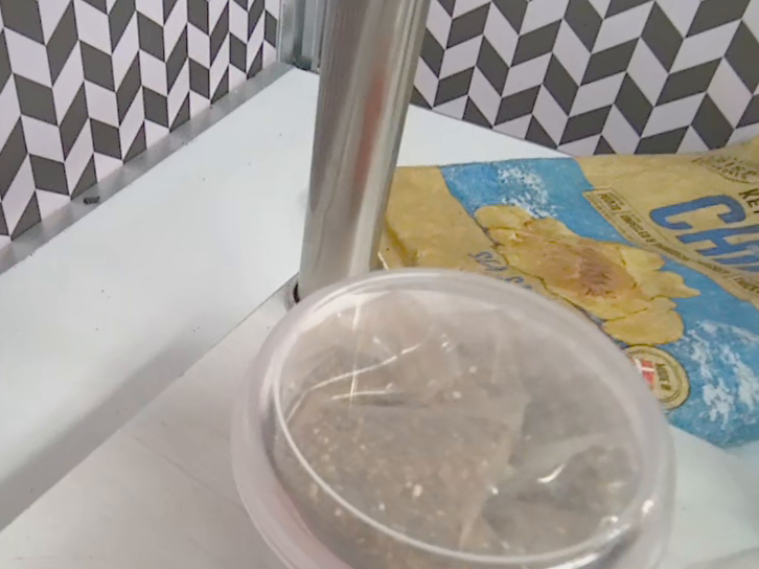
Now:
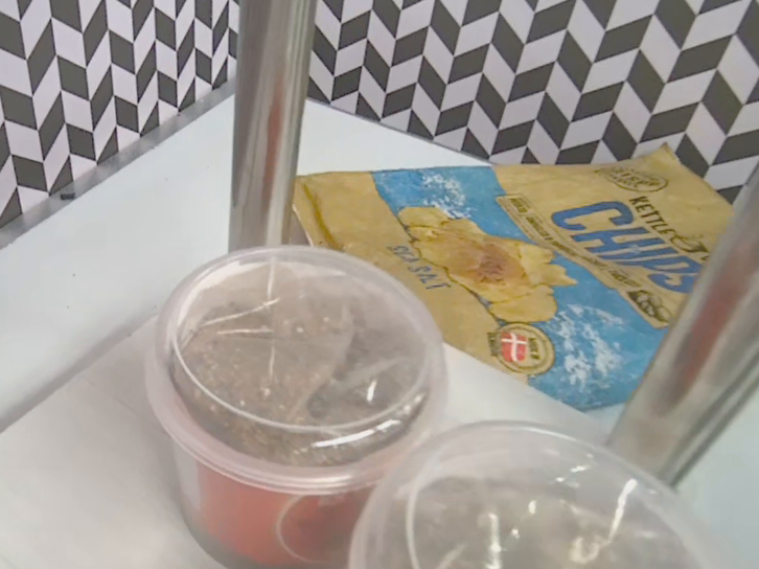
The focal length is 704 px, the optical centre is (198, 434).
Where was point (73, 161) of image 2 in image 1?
[97, 160]
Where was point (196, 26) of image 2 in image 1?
[230, 8]
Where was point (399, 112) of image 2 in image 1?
[454, 99]
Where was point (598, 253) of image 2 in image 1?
[713, 257]
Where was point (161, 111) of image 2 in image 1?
[193, 103]
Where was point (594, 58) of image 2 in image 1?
[686, 32]
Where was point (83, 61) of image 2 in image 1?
[108, 47]
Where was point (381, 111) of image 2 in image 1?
[433, 98]
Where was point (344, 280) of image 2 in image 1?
[499, 317]
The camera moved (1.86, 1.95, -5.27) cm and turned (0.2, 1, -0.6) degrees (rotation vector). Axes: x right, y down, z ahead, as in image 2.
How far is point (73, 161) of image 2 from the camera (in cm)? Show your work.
Same point in image 1: (97, 160)
Lens distortion: small, but non-square pixels can throw off triangulation
Depth: about 47.8 cm
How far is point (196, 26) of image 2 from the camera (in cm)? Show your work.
Same point in image 1: (230, 8)
Lens distortion: small, but non-square pixels can throw off triangulation
Depth: about 53.6 cm
